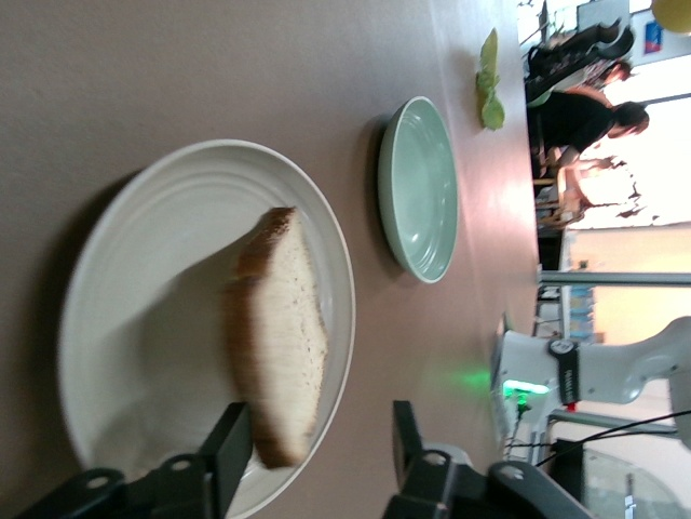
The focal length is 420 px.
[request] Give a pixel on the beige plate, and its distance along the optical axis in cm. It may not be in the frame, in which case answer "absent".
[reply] column 141, row 239, 19.1 centimetres
